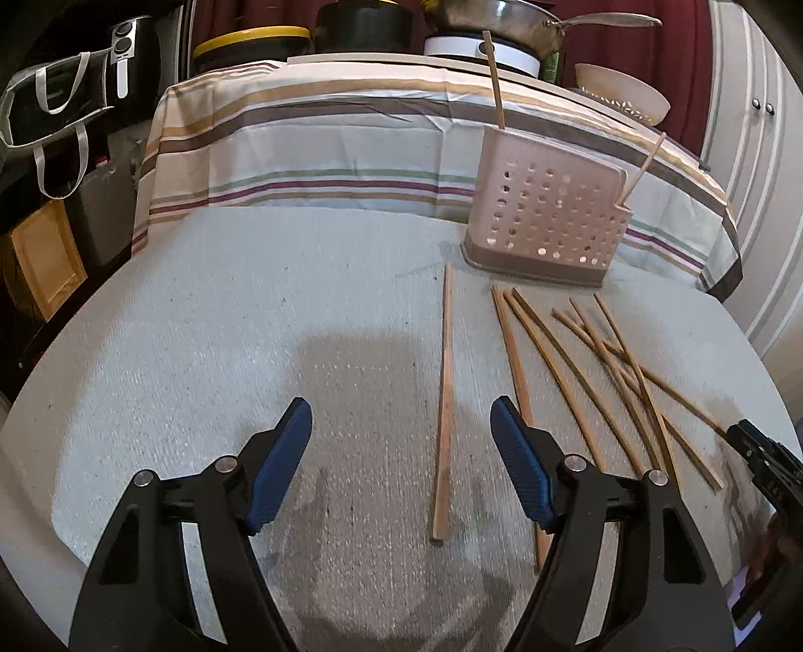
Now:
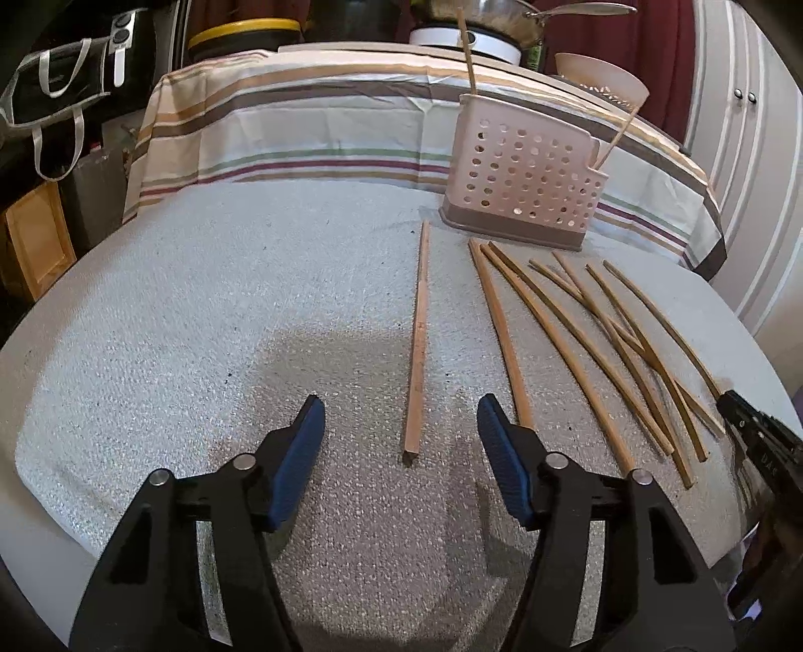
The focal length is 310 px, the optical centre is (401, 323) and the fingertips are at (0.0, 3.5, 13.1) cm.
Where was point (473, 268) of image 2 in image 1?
[496, 321]
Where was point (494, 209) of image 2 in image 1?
[518, 250]
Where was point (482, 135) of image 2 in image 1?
[508, 174]
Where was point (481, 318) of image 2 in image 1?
[505, 387]
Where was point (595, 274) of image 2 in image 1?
[614, 323]
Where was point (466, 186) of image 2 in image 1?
[490, 227]
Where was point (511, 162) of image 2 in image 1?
[537, 203]
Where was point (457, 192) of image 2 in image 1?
[481, 232]
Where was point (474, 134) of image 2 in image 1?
[500, 172]
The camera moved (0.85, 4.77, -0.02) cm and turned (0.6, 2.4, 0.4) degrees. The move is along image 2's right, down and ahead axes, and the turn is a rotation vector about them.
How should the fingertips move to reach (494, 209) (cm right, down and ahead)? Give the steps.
Same point in image 1: (518, 250)
Lens distortion: too large to triangulate
Estimated depth ≈ 29.9 cm
Right of the camera ≈ 9.7 cm
Down from the camera ≈ -12.0 cm
From the fingertips = (right, down, depth) − fingertips = (9.7, -12.0, 29.9) − (0.0, 3.5, 13.1) = (9.7, -15.5, 16.8) cm
Would closing now pinch that exact spot? no
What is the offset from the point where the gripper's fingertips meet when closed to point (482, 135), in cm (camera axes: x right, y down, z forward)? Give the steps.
Same point in image 1: (508, 174)
Lens distortion: too large to triangulate
Estimated depth ≈ 25.4 cm
Right of the camera ≈ 7.8 cm
Down from the camera ≈ -18.3 cm
From the fingertips = (right, down, depth) − fingertips = (7.8, -18.3, 25.4) − (0.0, 3.5, 13.1) = (7.8, -21.8, 12.3) cm
Would closing now pinch that exact spot? no
